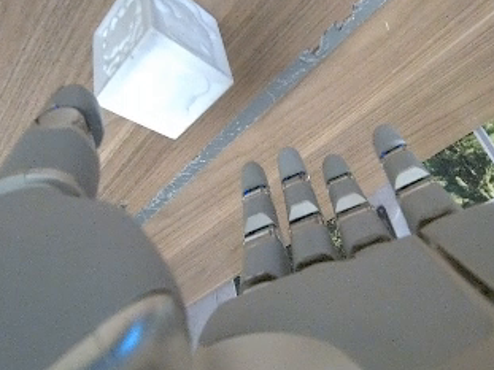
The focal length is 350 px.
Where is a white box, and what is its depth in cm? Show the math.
Pixel: (162, 69)
Edges: (104, 20), (213, 102)
Apparent size = sqrt((213 - 104)^2 + (102 - 20)^2) = 136 px
Actual size ≈ 7.4 cm
Depth = focal length * actual size / apparent size = 350 * 7.4 / 136 = 19.0 cm
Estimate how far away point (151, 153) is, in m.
0.31
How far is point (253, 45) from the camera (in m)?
0.25
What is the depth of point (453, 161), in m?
0.44
